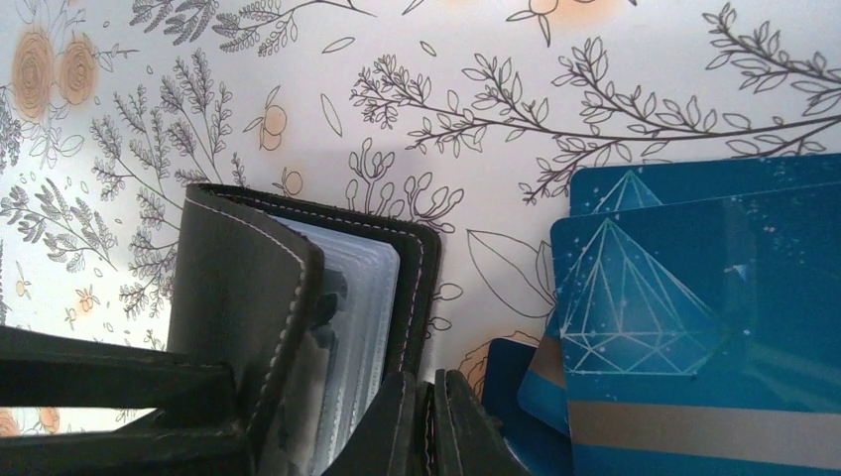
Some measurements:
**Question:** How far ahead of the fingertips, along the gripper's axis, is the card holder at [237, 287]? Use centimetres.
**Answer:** about 1.1 cm

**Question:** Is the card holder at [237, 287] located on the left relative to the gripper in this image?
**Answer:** yes

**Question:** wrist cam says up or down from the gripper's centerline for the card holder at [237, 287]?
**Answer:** up

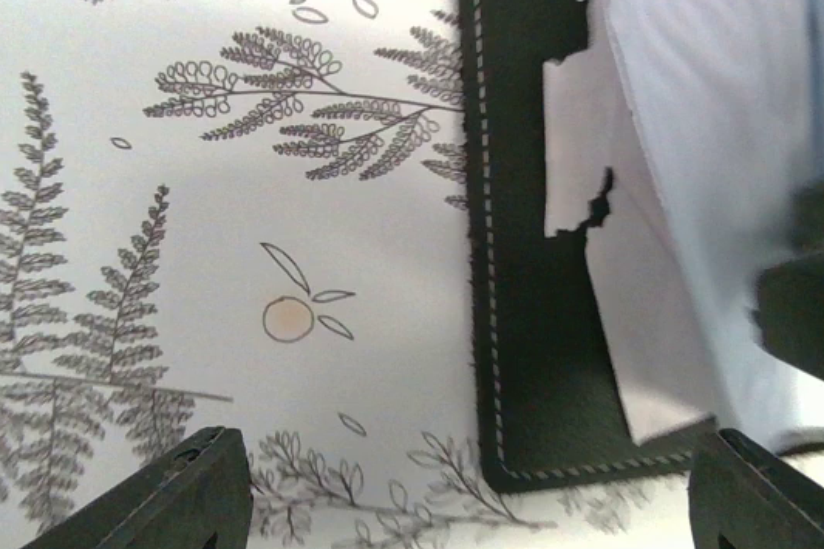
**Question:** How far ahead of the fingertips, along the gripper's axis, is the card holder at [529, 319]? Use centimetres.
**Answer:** about 3.5 cm

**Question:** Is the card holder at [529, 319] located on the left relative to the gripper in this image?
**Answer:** no

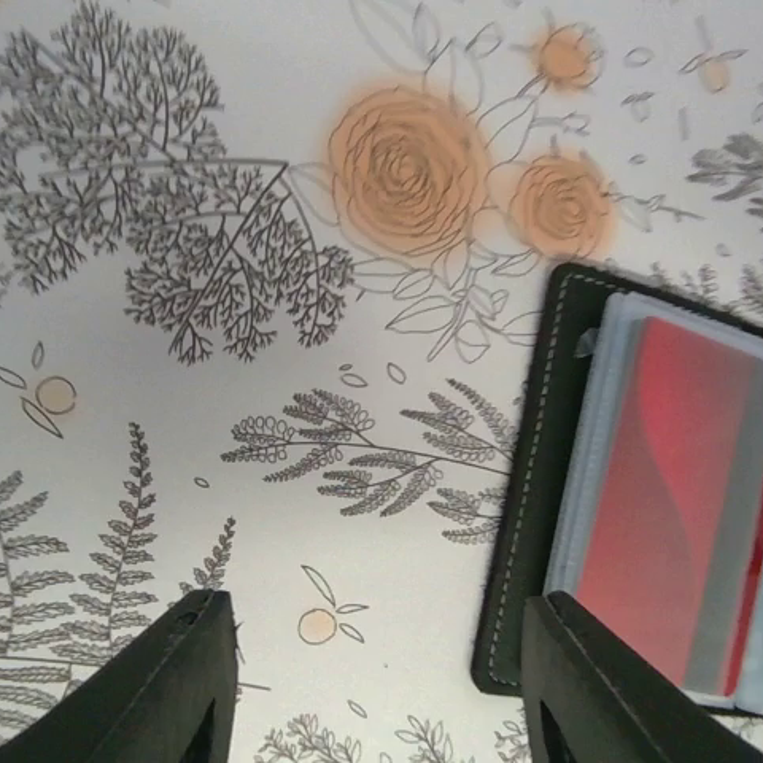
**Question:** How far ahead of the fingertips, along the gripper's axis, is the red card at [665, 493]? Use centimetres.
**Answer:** about 6.9 cm

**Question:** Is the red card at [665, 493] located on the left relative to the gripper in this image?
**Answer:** no

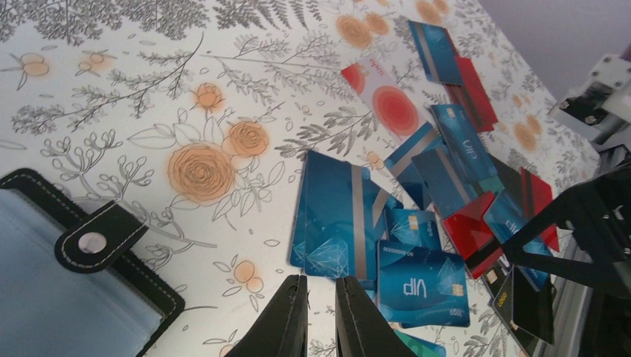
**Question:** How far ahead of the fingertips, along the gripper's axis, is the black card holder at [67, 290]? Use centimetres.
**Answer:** about 3.2 cm

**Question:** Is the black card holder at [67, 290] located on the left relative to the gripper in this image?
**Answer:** yes

